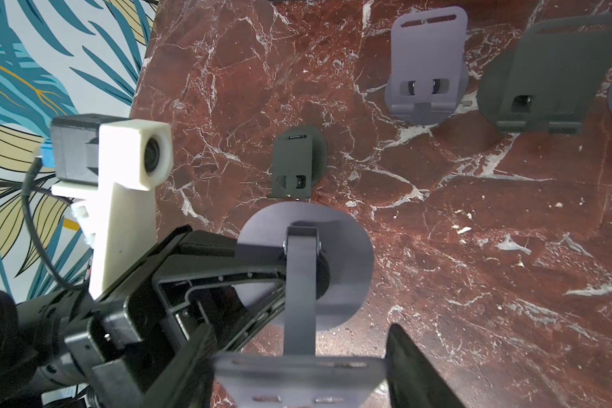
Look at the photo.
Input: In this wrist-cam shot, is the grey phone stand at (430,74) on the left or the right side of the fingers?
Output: Right
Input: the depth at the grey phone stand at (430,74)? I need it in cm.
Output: 25.1 centimetres
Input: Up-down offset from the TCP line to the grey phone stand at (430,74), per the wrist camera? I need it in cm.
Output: Up 5.9 centimetres
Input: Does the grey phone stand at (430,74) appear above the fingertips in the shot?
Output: Yes
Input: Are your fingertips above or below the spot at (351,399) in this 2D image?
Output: Above
